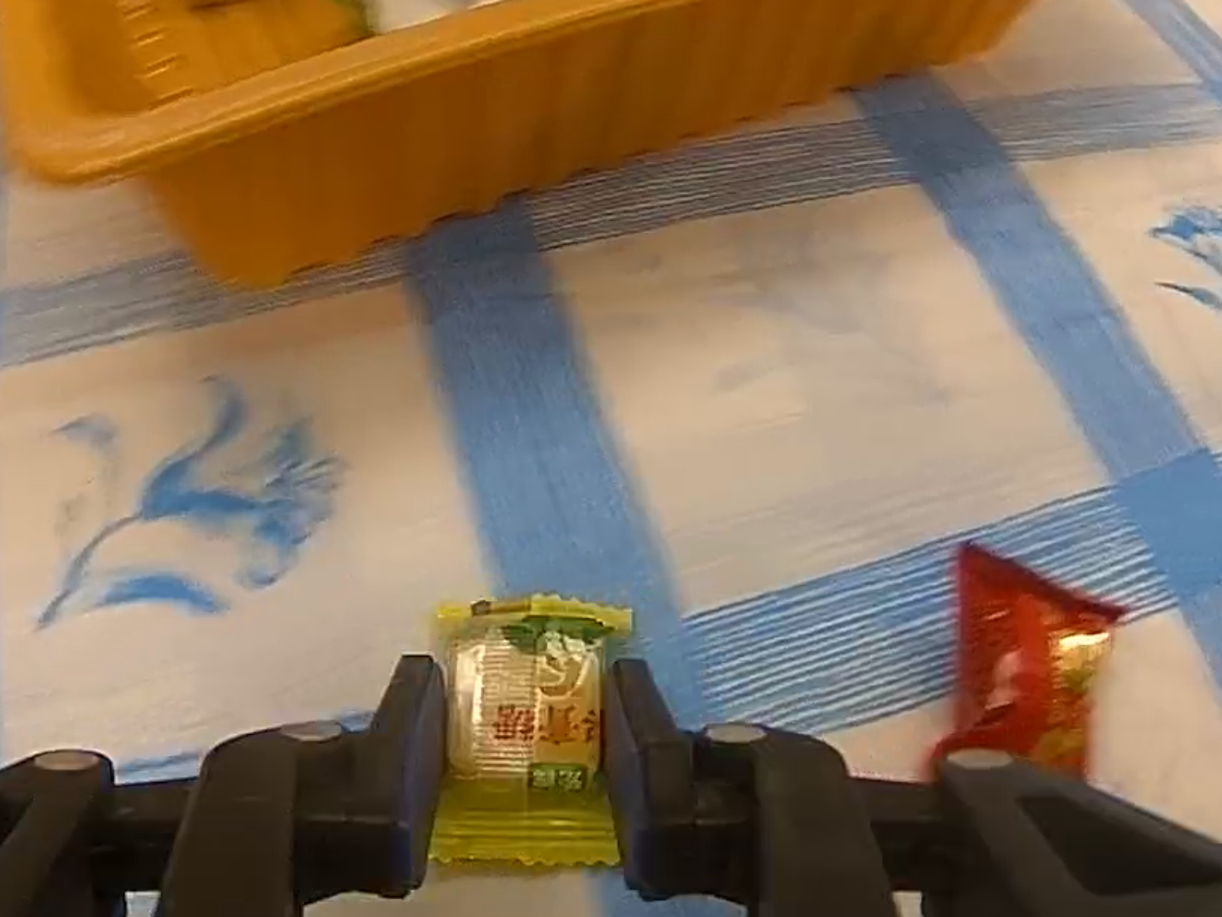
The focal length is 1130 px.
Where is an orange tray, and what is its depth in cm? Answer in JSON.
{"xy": [558, 164], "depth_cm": 23.5}
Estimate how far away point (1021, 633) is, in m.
0.163
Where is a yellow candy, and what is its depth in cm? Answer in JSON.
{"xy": [525, 731], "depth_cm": 14.4}
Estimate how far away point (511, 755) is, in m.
0.143
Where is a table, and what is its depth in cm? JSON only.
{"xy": [859, 299], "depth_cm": 22.5}
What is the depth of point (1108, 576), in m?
0.187
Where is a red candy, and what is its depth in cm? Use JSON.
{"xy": [1025, 678], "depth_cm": 15.8}
